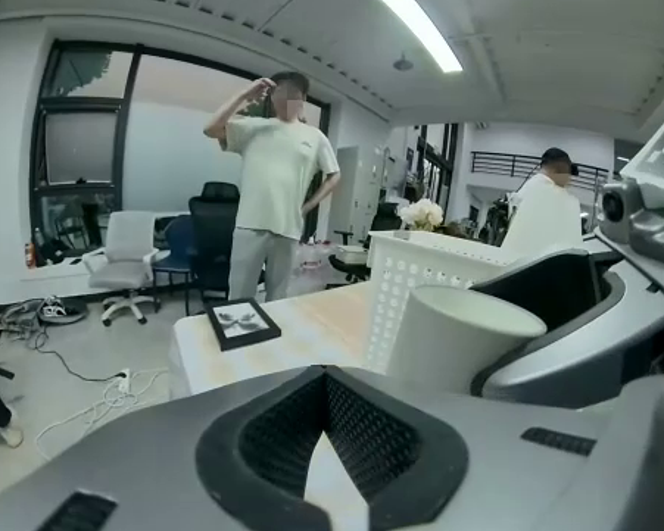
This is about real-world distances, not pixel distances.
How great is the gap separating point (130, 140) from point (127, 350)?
6.591 feet

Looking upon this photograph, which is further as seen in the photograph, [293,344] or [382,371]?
[293,344]

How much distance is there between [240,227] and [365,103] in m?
3.079

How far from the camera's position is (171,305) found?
1.777 metres

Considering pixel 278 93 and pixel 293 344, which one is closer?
pixel 293 344

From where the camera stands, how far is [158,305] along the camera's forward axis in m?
1.650

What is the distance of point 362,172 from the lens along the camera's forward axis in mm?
2851

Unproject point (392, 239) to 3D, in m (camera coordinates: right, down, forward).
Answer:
(0.071, -0.031, 0.257)

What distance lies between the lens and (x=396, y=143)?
12.407ft

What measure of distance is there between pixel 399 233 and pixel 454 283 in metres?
0.165

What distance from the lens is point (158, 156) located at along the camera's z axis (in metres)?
1.815

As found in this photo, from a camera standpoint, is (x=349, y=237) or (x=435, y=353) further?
(x=349, y=237)

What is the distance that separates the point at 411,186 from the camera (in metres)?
3.823

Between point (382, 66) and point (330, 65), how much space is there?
66.8 centimetres

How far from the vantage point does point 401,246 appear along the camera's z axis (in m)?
0.253

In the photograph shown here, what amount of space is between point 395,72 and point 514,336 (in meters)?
3.453

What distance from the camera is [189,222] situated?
1765 millimetres

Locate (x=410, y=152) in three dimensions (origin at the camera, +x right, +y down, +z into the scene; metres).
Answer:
(1.619, -2.317, 4.156)

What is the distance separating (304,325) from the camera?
1.468 ft

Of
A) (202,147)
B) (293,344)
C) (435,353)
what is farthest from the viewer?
(202,147)

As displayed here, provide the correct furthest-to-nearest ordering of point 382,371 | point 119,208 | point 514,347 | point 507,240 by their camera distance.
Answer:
point 119,208, point 507,240, point 382,371, point 514,347

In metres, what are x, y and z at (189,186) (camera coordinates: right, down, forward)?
(-1.595, -0.890, 2.138)

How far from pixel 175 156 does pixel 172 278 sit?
132.4cm
